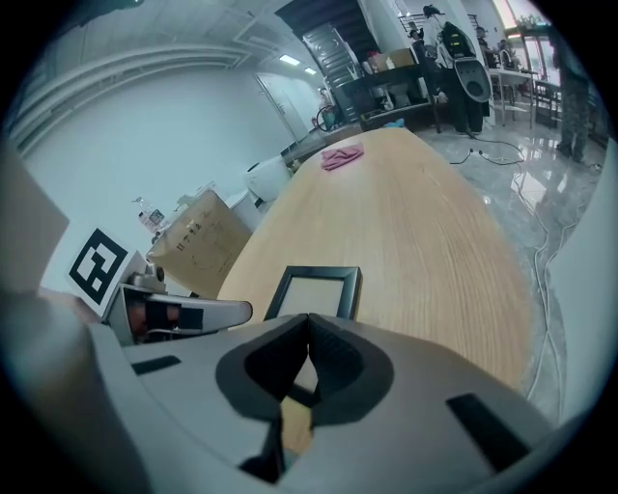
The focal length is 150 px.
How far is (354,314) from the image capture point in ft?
0.46

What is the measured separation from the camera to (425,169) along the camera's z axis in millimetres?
225

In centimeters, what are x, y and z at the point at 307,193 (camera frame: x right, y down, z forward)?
(-0.1, -14.6, 39.8)

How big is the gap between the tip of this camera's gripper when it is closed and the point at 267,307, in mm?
117

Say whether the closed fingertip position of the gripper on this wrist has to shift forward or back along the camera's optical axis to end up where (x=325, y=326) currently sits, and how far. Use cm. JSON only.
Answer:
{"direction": "back", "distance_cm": 2.5}

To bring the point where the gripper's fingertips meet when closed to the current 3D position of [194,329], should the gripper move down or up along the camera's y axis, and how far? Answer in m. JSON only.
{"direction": "down", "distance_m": 0.021}

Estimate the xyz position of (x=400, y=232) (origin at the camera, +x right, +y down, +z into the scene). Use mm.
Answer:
(123, -18, 175)

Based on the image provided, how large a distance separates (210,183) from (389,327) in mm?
1796

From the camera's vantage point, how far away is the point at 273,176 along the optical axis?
1711 millimetres

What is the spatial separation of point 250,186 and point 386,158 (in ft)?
6.42

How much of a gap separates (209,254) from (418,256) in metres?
0.94

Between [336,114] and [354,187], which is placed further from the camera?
[336,114]

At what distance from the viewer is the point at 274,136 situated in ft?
8.22

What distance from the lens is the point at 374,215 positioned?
218mm

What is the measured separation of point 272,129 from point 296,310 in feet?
11.20

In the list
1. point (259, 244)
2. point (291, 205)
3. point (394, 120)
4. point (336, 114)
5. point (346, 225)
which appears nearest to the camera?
point (346, 225)

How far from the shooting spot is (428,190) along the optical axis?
0.19 meters

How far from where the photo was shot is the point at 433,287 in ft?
0.38

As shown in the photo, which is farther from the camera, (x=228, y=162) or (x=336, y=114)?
(x=336, y=114)

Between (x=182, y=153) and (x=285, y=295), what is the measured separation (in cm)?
196.4

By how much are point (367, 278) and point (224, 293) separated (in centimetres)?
28.3

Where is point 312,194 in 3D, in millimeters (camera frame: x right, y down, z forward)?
(12, -136, 377)

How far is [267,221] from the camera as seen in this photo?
1.322 feet

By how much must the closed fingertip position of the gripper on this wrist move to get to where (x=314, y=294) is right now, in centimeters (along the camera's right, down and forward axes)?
(1.5, 0.7, 6.6)

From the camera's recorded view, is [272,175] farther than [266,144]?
No

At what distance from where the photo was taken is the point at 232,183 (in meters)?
1.70

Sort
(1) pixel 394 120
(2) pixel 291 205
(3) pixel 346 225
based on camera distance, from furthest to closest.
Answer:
(1) pixel 394 120
(2) pixel 291 205
(3) pixel 346 225
